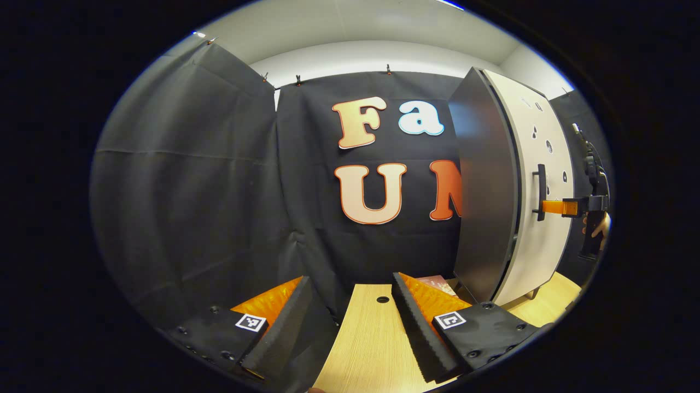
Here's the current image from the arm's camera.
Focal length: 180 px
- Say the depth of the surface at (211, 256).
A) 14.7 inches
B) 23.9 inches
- A)
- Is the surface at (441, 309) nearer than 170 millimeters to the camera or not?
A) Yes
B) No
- A)
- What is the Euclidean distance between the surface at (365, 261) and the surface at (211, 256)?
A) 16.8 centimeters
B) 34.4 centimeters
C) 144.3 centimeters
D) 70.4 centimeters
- D)
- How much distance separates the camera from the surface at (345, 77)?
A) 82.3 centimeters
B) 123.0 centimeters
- A)
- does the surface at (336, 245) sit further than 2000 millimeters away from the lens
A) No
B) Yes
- A)
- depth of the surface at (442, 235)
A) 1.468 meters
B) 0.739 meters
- B)
